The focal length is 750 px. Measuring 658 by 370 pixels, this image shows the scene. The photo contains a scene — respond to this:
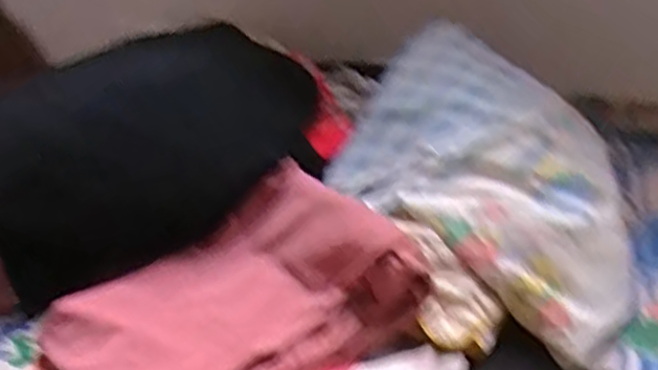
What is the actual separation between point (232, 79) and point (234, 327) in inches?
14.05

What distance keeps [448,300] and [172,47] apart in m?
0.470

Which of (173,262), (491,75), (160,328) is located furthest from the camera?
(491,75)

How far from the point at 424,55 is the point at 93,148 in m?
0.420

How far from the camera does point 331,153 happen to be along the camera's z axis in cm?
93.2

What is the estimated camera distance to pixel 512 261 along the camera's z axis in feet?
2.424

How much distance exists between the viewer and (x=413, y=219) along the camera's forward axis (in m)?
0.785

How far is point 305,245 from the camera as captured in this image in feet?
2.602

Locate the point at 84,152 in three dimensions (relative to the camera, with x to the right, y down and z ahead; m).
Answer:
(-0.271, -0.036, 0.830)

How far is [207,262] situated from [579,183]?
41.3cm

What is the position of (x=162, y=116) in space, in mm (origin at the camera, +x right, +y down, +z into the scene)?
(-193, -79, 873)

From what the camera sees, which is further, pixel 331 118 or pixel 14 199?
pixel 331 118

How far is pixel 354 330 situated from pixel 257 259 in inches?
5.59

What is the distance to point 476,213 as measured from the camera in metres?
0.777

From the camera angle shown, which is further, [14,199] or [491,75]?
[491,75]

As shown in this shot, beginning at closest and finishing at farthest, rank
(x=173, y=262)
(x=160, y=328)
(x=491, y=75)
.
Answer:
(x=160, y=328) < (x=173, y=262) < (x=491, y=75)

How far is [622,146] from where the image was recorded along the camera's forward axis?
1022 mm

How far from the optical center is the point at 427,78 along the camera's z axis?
0.955m

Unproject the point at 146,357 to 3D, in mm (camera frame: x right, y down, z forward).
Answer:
(-163, 154, 668)

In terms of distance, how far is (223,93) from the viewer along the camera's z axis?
0.919m

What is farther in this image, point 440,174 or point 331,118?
point 331,118

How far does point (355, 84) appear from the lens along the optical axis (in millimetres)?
1029

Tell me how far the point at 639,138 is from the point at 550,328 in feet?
1.470
